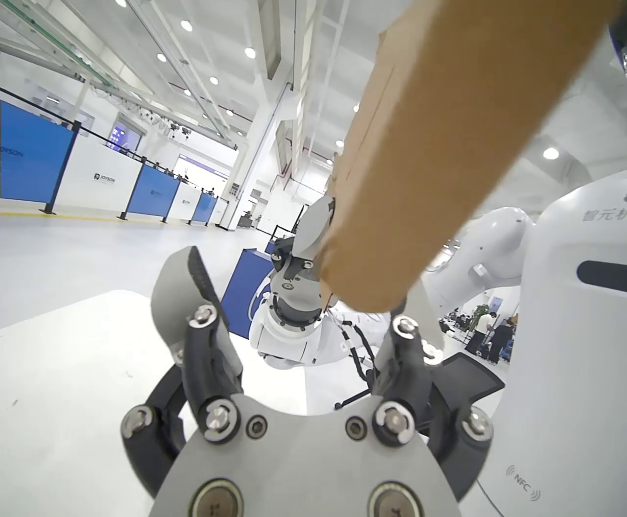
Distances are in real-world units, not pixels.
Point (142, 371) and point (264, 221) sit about 24 ft from each other.
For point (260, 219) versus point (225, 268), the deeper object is point (260, 219).
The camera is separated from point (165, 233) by 14 ft.
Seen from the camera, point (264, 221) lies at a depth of 25 ft.
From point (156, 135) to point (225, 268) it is 17 ft.
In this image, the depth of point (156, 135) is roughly 20 ft.
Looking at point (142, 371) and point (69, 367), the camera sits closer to point (69, 367).
